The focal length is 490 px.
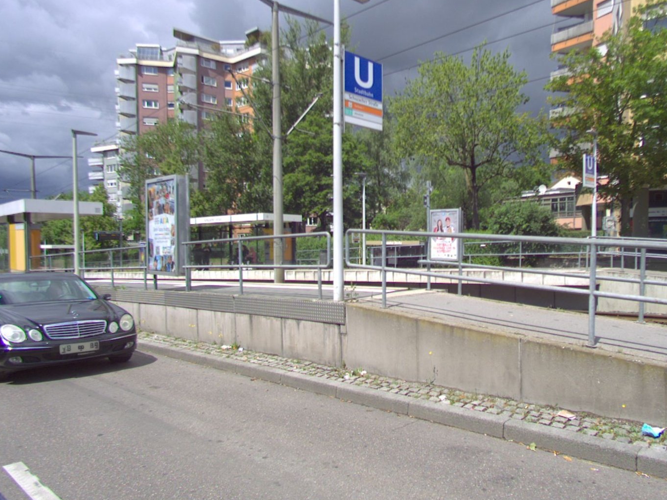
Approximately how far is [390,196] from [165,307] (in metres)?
53.4

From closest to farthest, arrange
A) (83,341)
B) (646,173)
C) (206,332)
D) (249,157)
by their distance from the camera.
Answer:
(83,341) → (206,332) → (646,173) → (249,157)

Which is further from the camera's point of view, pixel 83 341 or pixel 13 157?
pixel 13 157

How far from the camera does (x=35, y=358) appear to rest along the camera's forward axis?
7.02 meters

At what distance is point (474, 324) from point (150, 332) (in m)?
7.18

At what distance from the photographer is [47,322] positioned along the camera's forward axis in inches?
284

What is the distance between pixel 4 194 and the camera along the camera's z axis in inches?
1450

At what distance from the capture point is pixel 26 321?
7174mm

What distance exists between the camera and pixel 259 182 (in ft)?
162

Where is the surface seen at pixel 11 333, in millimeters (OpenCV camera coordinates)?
(-4331, 1106, 7026)

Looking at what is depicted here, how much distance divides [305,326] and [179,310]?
3.56 m

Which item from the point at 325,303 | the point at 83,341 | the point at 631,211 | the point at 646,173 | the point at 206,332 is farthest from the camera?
the point at 631,211

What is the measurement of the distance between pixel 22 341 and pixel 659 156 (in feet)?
70.8

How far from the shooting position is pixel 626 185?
2030 cm

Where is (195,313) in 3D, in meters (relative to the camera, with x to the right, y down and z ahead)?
(-2.36, 1.07, 8.69)

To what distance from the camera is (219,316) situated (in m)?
8.09

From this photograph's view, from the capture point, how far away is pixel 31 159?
38036 millimetres

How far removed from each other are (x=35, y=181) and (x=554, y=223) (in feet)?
119

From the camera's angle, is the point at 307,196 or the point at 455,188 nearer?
the point at 455,188

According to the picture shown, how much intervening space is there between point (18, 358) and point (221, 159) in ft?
148

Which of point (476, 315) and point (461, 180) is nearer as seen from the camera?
point (476, 315)

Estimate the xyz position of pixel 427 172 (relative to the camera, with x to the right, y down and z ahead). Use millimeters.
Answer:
(8998, -7157, 46092)

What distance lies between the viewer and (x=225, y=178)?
162ft
